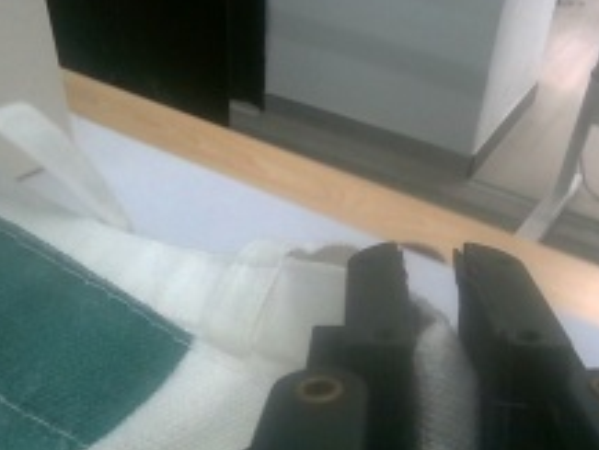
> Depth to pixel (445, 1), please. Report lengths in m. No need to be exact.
About 1.7 m.
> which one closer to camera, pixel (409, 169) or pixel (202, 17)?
Pixel (202, 17).
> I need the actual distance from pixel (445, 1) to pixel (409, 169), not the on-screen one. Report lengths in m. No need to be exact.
About 0.5 m.
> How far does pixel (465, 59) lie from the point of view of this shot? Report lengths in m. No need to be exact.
About 1.7 m.
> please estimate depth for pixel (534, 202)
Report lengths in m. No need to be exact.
About 1.7 m.
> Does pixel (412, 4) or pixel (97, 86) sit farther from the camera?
Pixel (412, 4).
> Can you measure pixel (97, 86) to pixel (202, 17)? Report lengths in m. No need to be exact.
About 0.7 m.
